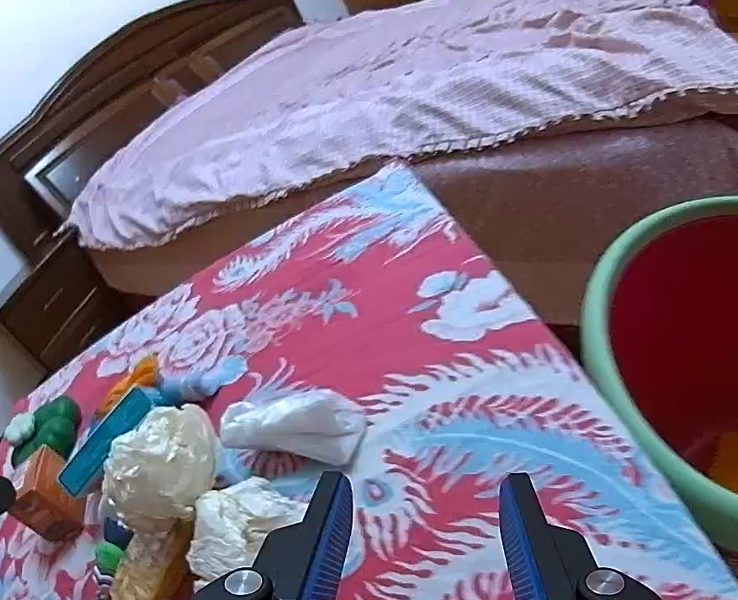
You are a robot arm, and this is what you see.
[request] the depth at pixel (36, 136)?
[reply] About 168.0 centimeters.
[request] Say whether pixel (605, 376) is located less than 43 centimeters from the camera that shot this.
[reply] Yes.
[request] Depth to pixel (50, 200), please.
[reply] About 166.5 centimeters.
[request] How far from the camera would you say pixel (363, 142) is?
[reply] About 83.3 centimeters.
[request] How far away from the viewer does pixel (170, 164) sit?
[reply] About 137.3 centimeters.
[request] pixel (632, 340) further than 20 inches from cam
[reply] No.
